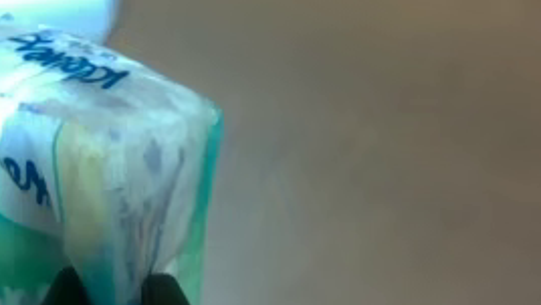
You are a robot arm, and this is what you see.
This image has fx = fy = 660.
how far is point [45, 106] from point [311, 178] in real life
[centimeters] 28 centimeters
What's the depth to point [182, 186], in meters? 0.10 meters
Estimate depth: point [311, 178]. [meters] 0.37 meters
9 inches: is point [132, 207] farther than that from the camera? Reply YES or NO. NO
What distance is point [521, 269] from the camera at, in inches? 15 inches
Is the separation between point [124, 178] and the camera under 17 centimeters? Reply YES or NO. YES
